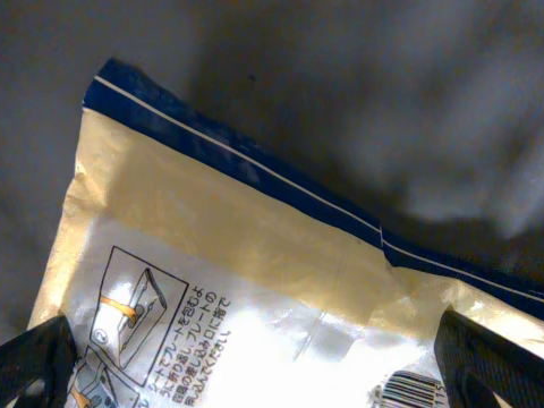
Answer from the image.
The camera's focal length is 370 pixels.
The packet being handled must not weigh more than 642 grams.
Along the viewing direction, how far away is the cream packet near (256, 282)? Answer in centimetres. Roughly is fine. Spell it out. Nine centimetres.
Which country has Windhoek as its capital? Namibia
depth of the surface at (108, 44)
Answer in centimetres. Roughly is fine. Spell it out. Eight centimetres.
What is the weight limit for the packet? 642 grams
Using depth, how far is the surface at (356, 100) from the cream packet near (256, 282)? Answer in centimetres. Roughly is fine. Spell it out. Five centimetres.
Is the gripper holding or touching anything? Its two black fingers are on or very near the packet, but it isn't clear whether they are gripping it.
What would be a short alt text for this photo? Packet with Japanese instructions between gripper fingers
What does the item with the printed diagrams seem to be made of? It seems to be made of thin, shiny plastic film.
